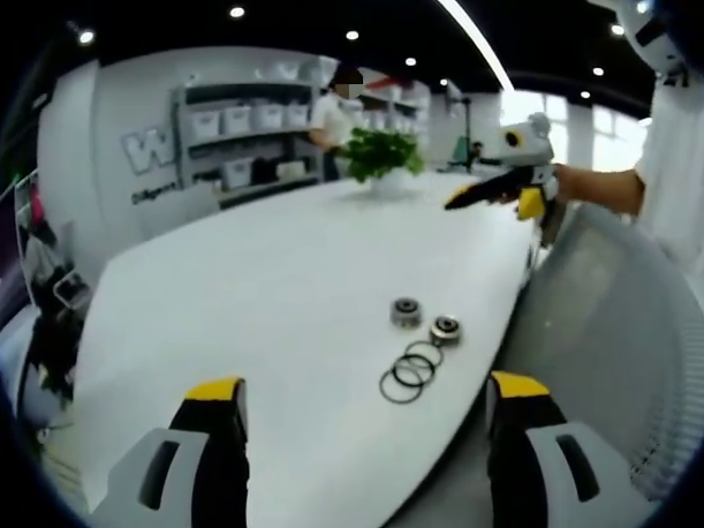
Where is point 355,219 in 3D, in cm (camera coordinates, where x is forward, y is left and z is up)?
(73.3, -1.0, 13.4)

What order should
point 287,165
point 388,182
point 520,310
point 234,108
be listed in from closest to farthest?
point 520,310, point 388,182, point 234,108, point 287,165

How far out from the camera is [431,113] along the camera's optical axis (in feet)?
14.266

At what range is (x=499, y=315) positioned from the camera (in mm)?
298

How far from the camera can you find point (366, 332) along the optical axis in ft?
0.984

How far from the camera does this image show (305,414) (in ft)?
0.653

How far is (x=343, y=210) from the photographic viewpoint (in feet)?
2.791

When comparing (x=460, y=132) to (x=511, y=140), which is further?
(x=460, y=132)

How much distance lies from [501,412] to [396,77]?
4.720 m

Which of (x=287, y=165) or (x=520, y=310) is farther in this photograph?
(x=287, y=165)

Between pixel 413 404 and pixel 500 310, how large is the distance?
0.201 meters

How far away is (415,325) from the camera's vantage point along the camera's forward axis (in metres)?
0.302

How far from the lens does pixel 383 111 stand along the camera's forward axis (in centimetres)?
323.1

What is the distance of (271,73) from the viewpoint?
1.847m

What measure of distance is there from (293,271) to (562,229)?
0.494 m

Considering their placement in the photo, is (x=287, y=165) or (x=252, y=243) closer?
(x=252, y=243)

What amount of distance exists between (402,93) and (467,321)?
433.8 centimetres

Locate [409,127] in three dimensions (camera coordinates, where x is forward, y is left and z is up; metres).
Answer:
(3.697, -0.978, 2.375)

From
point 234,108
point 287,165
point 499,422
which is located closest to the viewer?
point 499,422

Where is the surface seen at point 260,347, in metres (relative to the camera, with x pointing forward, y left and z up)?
(0.282, 0.116, -0.105)

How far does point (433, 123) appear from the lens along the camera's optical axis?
173.12 inches

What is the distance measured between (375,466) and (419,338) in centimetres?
16.5

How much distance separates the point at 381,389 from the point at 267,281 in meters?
0.292
